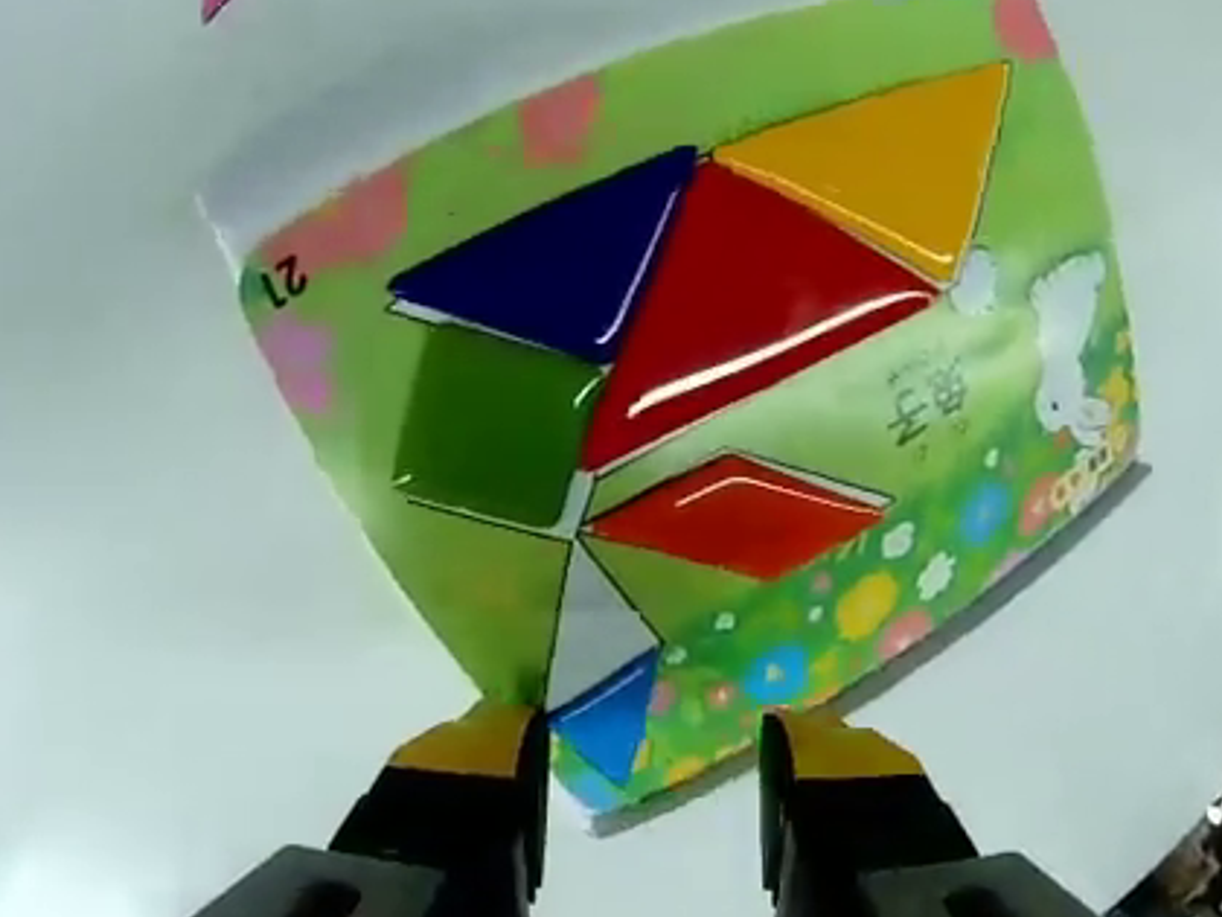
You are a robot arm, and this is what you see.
<question>Measuring each object's horizontal distance from the right edge of the image, which is closer, the green square or the big red triangle @ <760, 292>?
A: the green square
B: the big red triangle</question>
<answer>B: the big red triangle</answer>
<question>Explaining to a person looking back at the camera: is the big red triangle @ <760, 292> on their left or right relative to the small blue triangle @ <554, 278>?
A: left
B: right</question>
<answer>A: left</answer>
<question>Which way would a fan aimed from the orange triangle @ <888, 164> at the green square push the air, left or right as seen by the camera?
A: left
B: right</question>
<answer>A: left</answer>
<question>Explaining to a person looking back at the camera: is the small blue triangle @ <554, 278> on their right or left relative to the orange triangle @ <888, 164>?
A: right
B: left</question>
<answer>A: right</answer>
